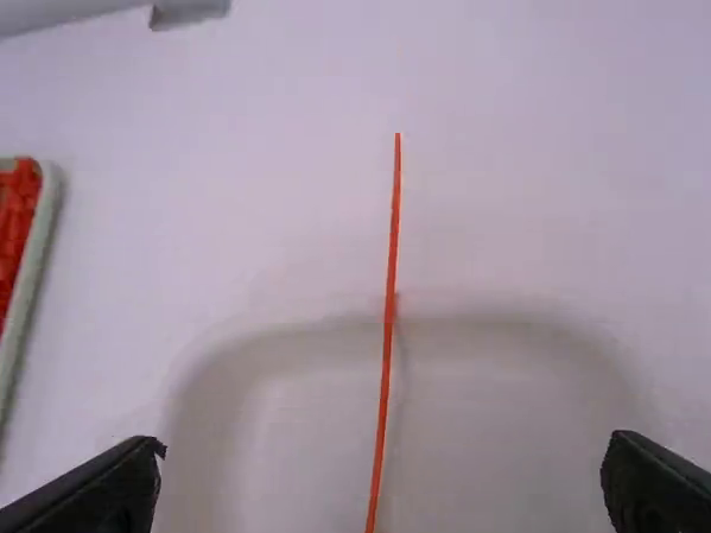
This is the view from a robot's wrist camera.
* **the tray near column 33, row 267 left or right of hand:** left
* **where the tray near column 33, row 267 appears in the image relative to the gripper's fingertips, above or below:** above
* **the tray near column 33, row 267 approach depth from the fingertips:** 0.180 meters
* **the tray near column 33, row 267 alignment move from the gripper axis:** 0.207 meters left and 0.034 meters down
